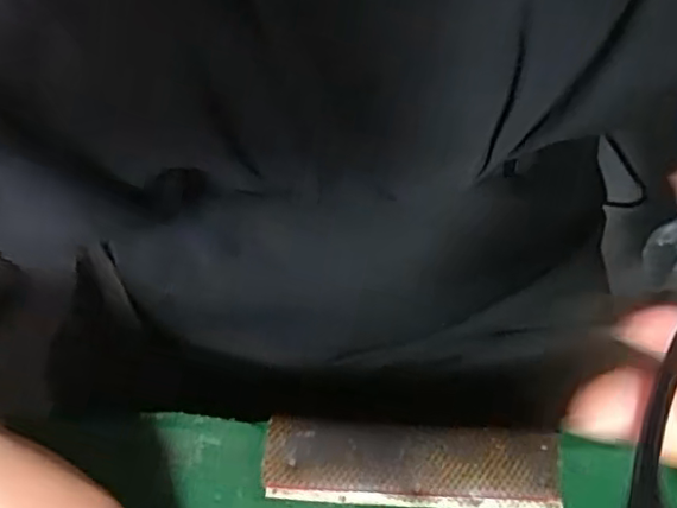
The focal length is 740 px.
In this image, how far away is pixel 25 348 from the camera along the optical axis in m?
1.263

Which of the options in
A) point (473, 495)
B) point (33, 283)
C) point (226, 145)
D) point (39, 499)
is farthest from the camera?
point (33, 283)

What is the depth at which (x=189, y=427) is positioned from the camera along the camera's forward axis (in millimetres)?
307

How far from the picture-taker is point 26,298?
1289 mm

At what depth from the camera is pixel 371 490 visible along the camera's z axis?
0.946ft

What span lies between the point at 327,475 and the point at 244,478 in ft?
0.111

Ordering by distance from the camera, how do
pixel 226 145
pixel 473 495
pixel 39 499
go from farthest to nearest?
pixel 473 495 > pixel 226 145 > pixel 39 499

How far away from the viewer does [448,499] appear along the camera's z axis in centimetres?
28.6

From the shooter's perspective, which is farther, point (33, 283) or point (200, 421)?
point (33, 283)

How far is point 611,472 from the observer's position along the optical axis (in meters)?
0.292

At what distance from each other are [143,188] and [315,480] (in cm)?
13.2

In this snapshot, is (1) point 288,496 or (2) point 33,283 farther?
(2) point 33,283

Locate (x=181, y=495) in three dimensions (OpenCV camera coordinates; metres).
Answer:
(-0.063, 0.097, 0.293)

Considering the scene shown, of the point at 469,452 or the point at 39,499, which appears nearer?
the point at 39,499

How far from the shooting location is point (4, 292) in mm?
1270

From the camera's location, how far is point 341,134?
0.823 ft

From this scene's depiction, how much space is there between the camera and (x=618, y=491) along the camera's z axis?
28.8cm

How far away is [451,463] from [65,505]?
0.492ft

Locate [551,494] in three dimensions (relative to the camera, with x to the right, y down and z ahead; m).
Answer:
(0.084, 0.095, 0.285)

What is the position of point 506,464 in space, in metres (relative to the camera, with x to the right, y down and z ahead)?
(0.068, 0.085, 0.293)

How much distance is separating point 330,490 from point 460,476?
0.052 m

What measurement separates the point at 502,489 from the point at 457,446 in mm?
24

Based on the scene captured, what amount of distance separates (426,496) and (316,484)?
1.74 inches
